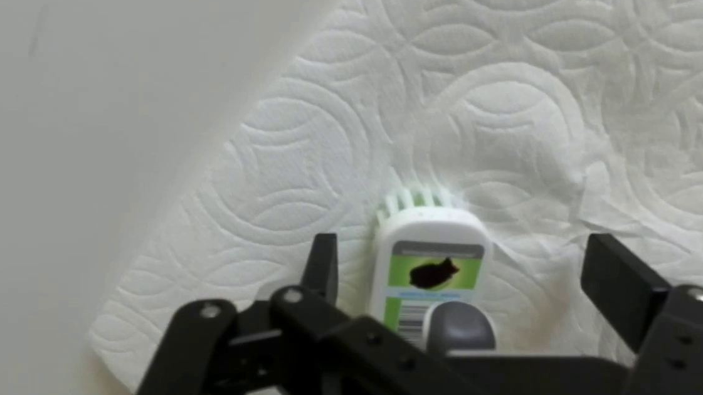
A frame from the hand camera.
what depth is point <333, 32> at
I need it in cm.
14.2cm
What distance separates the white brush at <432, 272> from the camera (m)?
0.145m
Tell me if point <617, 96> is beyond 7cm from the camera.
yes
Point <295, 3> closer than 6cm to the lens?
no
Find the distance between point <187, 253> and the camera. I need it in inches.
6.9in
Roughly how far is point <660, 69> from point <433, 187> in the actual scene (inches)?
3.1in
